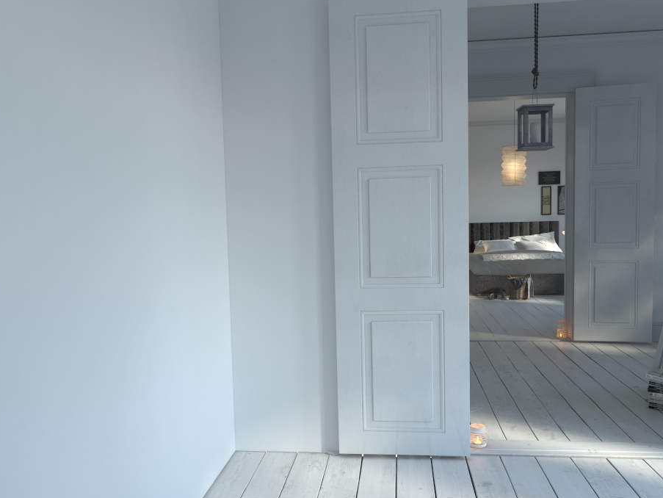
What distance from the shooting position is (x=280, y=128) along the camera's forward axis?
336 cm

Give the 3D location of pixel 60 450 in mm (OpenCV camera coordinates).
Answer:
(-720, 536, 1698)

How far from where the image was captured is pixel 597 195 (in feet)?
19.8

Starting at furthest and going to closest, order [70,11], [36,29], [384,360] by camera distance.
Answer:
[384,360] → [70,11] → [36,29]

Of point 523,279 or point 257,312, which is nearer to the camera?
point 257,312

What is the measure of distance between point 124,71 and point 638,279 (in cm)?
523

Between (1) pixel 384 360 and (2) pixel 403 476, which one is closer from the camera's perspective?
(2) pixel 403 476

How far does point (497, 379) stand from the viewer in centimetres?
486

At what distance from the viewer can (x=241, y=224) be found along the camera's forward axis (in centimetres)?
341

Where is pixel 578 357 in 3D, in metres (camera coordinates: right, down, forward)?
(2.09, 0.92, 5.54)

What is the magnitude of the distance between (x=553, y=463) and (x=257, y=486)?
146 cm

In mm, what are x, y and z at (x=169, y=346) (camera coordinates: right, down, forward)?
(-635, 381, 2525)

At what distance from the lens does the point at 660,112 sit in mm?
6031

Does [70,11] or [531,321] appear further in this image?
[531,321]

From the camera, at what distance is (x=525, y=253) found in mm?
9717

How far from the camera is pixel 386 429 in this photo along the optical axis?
3317 mm

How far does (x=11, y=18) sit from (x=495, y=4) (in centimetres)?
256

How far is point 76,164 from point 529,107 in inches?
150

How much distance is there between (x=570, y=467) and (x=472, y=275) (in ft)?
22.8

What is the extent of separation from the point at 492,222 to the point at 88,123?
1044 cm

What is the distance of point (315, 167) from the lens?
3.35 metres

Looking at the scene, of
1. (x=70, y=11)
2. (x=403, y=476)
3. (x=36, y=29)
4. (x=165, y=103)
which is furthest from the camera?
(x=403, y=476)

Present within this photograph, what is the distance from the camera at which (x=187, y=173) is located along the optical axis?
2803mm
